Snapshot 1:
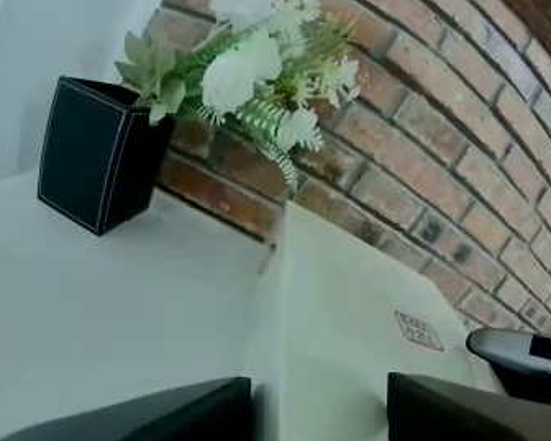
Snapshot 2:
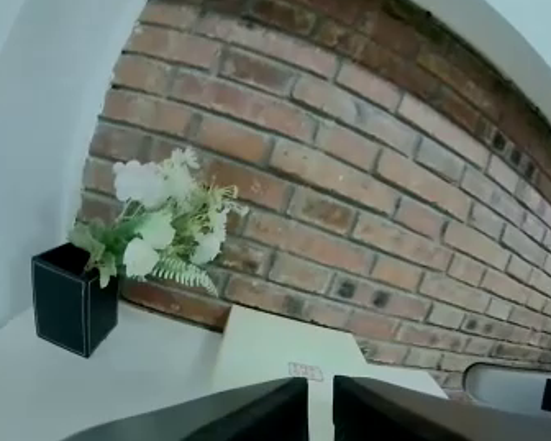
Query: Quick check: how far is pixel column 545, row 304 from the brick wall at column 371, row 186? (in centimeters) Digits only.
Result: 75.9
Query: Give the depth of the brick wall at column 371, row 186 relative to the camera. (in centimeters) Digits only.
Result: 42.3
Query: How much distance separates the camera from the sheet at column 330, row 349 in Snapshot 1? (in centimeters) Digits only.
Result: 9.8
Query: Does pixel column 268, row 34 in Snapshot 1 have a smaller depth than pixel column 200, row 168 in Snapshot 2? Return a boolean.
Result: True
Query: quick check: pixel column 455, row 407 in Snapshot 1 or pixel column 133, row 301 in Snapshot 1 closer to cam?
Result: pixel column 455, row 407 in Snapshot 1
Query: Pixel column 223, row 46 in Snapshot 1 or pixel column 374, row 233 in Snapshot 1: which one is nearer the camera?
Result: pixel column 223, row 46 in Snapshot 1
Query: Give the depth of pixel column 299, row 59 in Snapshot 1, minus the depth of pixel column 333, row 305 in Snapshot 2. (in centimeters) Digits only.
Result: -25.2
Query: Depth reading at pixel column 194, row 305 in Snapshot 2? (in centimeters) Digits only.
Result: 43.8
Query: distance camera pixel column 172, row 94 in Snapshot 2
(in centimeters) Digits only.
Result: 39.6
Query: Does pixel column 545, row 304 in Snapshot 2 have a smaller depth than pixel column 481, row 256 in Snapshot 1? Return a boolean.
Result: False
